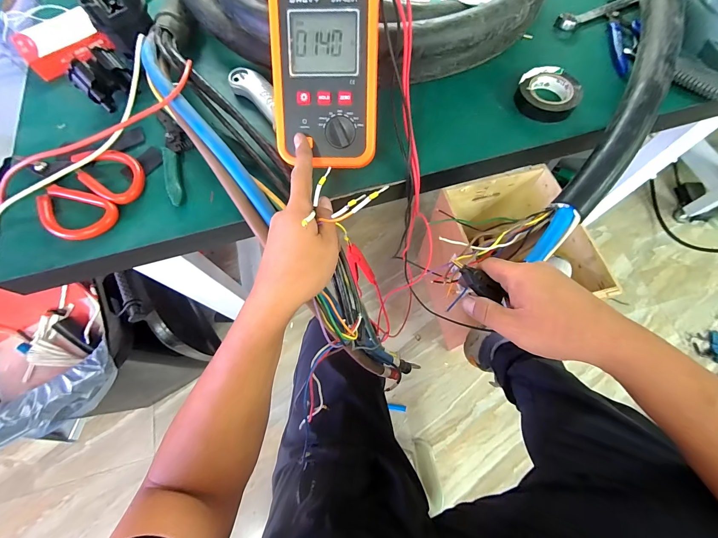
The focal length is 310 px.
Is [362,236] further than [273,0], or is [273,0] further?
[362,236]

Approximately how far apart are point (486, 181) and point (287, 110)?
630mm

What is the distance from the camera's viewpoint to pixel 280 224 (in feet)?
0.896

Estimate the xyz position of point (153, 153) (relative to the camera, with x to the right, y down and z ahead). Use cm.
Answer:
(-25.6, -14.4, 38.2)

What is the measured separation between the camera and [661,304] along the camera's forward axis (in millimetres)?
1168

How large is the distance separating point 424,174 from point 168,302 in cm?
64.0

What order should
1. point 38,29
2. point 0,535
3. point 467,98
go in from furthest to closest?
1. point 0,535
2. point 38,29
3. point 467,98

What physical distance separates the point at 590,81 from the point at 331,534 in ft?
2.192

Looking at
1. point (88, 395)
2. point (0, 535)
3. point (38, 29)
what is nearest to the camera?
point (38, 29)

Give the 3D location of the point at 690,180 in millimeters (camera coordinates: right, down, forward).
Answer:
(1378, -368, 1280)

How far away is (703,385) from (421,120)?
352mm

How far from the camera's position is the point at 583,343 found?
0.229 meters

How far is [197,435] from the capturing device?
264mm

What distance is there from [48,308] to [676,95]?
126.4 centimetres

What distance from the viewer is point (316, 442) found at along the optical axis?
1.508ft

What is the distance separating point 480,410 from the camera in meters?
1.041

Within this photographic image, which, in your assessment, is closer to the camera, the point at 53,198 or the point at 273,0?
the point at 273,0

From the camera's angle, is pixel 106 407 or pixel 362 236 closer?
pixel 106 407

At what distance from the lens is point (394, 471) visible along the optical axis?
0.427 metres

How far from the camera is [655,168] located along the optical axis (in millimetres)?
733

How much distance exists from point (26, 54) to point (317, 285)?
1.802 feet

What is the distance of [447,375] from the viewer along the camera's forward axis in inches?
41.91

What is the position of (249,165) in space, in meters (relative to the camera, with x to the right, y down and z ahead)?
(-0.129, -0.122, 0.362)
